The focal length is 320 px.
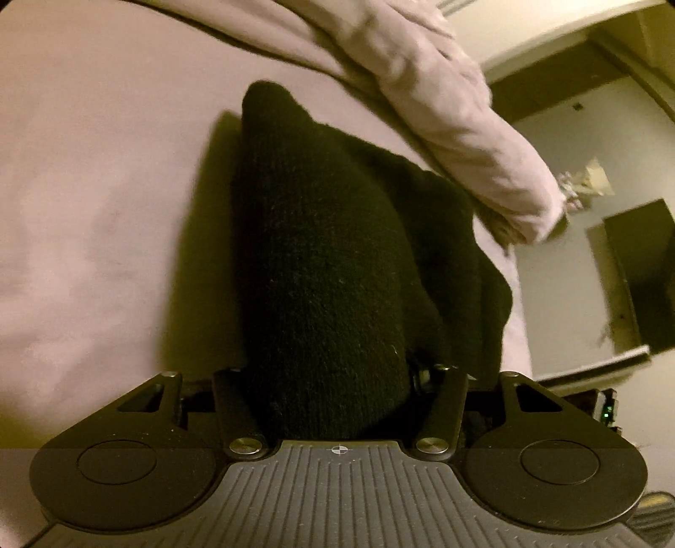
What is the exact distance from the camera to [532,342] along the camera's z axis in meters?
1.699

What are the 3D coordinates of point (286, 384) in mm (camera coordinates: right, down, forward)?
(-14, 30, 84)

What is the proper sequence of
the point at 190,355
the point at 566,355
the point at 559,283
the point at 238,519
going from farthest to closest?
1. the point at 559,283
2. the point at 566,355
3. the point at 190,355
4. the point at 238,519

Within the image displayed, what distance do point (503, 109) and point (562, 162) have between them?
105.3 cm

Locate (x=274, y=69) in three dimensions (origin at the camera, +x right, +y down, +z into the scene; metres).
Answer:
(-0.071, -0.236, 0.293)

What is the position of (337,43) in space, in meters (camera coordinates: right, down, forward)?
(0.000, -0.305, 0.324)

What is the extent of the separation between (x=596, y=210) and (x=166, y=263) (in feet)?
7.953

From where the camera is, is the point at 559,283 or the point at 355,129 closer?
the point at 355,129

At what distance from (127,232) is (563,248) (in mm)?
2306

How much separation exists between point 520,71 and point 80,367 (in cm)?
400.6

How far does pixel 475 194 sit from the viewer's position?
1.792 ft

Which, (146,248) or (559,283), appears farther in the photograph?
(559,283)

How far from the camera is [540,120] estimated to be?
2173 millimetres

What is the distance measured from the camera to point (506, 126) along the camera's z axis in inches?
17.54

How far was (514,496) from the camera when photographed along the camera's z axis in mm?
41

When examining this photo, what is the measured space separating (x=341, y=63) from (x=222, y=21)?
17.1 cm

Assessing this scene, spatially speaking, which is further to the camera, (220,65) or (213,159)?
(220,65)

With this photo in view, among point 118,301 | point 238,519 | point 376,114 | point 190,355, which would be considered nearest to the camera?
point 238,519

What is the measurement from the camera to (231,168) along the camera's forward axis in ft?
0.728

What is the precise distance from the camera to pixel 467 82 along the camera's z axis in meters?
0.394

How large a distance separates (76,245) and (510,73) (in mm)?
4004

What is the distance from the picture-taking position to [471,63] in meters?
0.670

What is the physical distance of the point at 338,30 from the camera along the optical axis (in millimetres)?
304
